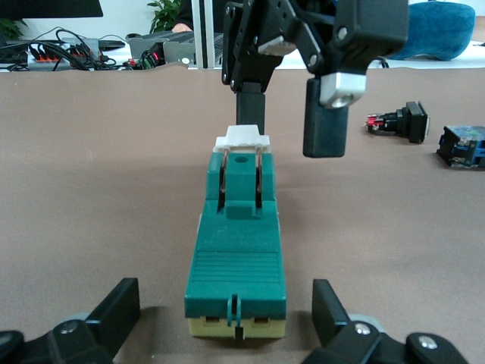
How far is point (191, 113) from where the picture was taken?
0.408m

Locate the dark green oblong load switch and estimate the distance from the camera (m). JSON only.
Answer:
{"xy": [237, 258], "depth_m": 0.138}

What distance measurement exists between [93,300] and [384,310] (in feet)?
0.493

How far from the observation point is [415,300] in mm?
153

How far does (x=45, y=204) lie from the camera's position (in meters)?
0.226

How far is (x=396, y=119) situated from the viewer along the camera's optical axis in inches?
13.19

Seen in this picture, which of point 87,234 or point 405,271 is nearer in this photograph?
point 405,271

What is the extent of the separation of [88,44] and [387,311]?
932mm

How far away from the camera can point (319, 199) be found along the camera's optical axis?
0.764 feet

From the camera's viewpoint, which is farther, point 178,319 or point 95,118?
point 95,118

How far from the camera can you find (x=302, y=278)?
166 millimetres

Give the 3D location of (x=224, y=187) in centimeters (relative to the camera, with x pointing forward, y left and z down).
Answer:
(17.9, 1.2, 0.1)

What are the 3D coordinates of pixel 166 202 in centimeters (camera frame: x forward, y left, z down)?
(22.8, 6.1, 1.3)

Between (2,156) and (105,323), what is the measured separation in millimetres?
274

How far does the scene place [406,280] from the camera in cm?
16.5

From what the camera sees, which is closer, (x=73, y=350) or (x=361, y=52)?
(x=73, y=350)

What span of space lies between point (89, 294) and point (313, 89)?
0.539 ft

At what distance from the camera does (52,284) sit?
161 mm
